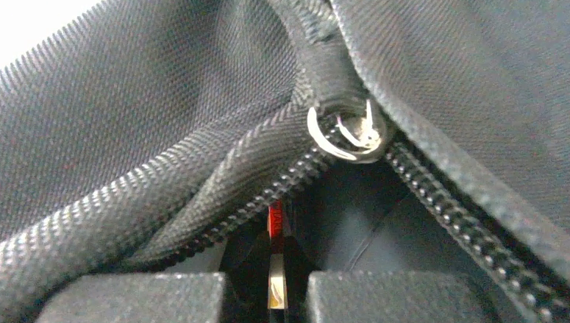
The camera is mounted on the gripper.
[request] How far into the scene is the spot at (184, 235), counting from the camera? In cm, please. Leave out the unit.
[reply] 7.4
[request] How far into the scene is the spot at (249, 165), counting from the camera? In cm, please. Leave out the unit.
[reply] 8.0
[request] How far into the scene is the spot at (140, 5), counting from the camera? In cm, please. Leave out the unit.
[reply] 11.7
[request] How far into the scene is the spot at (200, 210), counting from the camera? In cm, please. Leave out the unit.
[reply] 7.6
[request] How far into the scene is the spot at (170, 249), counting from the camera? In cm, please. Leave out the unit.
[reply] 7.4
